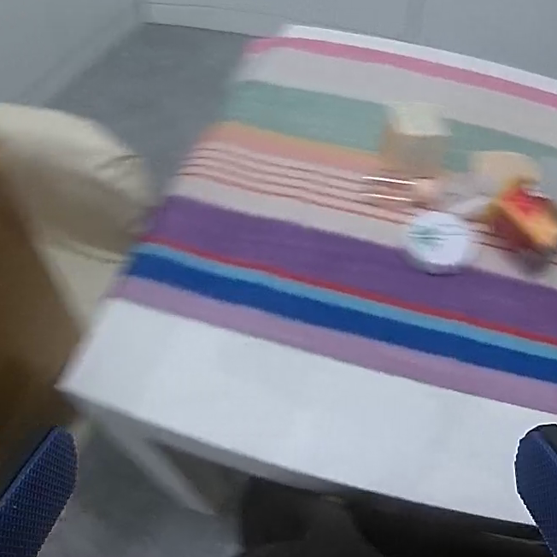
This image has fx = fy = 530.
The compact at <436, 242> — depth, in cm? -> The compact at <436, 242> lies at roughly 40.6 centimetres from the camera.
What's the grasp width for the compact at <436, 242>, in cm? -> The compact at <436, 242> measures 6.1 centimetres across.
